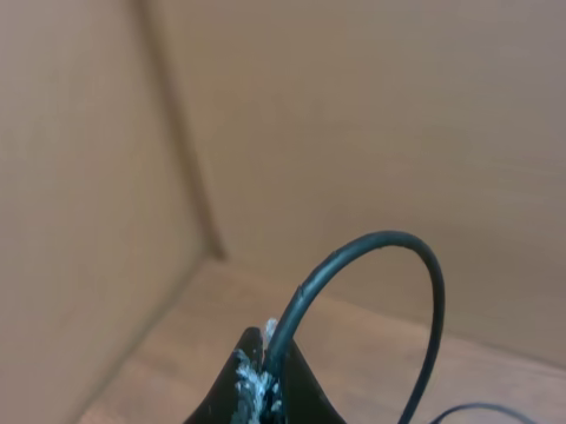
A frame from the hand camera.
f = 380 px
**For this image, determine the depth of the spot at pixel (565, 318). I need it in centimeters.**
55.5

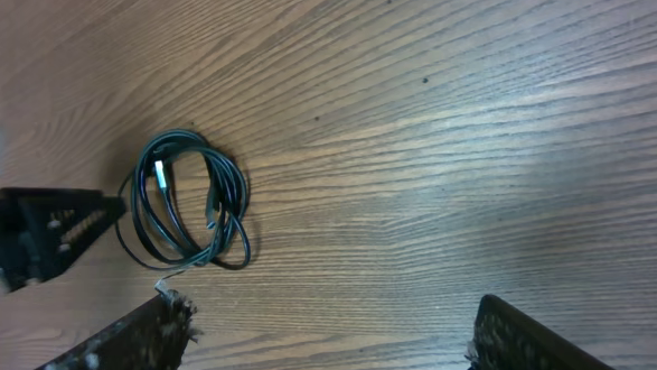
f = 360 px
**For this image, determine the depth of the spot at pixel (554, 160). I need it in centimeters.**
22.7

